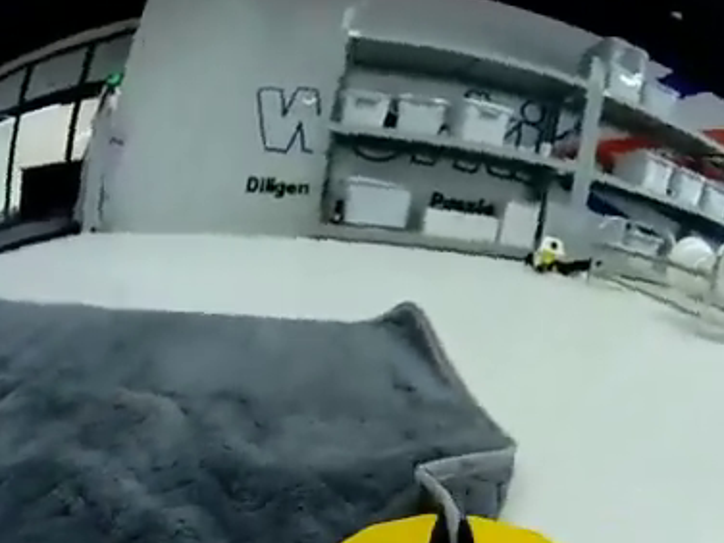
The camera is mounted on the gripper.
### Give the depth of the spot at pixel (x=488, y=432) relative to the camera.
Roughly 0.6 ft

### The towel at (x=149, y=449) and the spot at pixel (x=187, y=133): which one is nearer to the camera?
The towel at (x=149, y=449)

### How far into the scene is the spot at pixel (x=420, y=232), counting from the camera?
Roughly 7.9 ft

